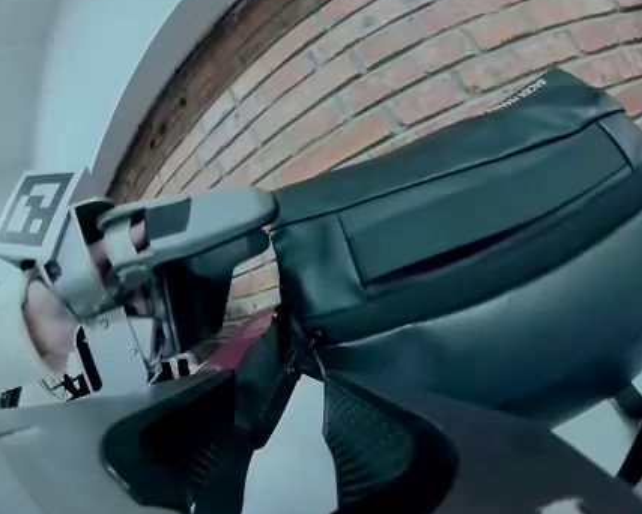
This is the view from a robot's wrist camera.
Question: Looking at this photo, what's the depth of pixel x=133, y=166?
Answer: About 618 millimeters.

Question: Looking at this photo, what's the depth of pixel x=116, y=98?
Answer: About 357 millimeters.

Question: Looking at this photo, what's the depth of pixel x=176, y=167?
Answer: About 541 millimeters.

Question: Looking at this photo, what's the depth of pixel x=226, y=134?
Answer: About 454 millimeters.

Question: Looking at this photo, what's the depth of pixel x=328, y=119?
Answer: About 373 millimeters.

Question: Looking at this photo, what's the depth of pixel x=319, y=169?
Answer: About 409 millimeters.

